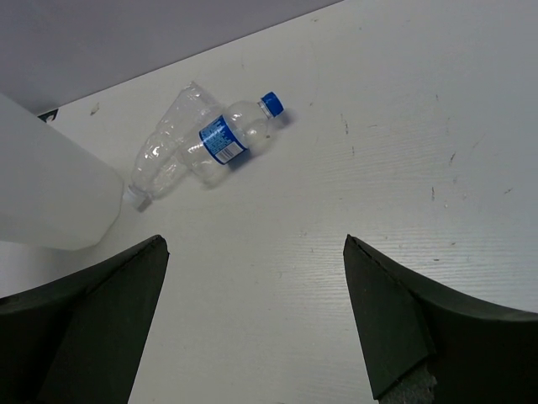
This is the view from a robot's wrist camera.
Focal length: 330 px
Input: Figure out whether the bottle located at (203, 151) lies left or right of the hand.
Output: Left
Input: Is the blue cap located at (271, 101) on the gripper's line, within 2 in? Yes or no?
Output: No
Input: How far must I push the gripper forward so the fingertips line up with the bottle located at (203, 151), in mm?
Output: About 268 mm
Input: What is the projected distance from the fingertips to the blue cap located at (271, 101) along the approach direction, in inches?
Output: About 11.7 in
